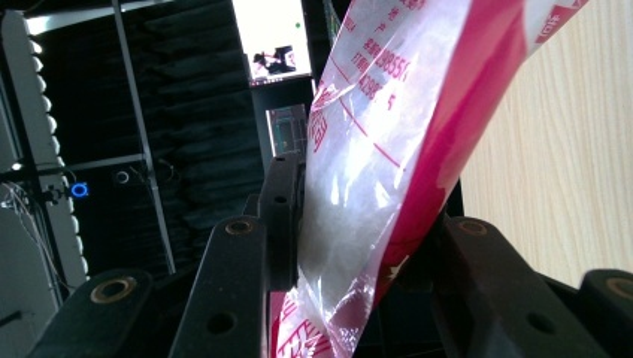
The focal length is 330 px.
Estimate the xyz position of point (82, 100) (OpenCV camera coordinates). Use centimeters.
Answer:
(-243.5, -82.1, 335.0)

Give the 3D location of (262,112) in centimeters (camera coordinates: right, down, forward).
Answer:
(-38.2, -46.9, 227.9)

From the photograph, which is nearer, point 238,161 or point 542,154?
point 542,154

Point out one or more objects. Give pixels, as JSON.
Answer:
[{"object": "bag", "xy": [388, 112]}]

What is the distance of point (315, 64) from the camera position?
6.968 ft

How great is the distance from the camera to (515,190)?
0.365 m

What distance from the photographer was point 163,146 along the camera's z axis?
11.112 feet

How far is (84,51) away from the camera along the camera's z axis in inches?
128.56

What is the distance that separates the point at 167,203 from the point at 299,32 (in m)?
2.415

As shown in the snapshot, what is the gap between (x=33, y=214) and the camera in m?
2.216

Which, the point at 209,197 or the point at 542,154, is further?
the point at 209,197

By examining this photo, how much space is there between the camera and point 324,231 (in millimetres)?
85

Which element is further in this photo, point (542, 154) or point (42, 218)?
point (42, 218)

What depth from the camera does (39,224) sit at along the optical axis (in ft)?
7.438

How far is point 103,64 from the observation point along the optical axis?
3.276 meters

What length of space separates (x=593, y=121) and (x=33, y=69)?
173.14 inches

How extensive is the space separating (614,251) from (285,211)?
0.283 meters
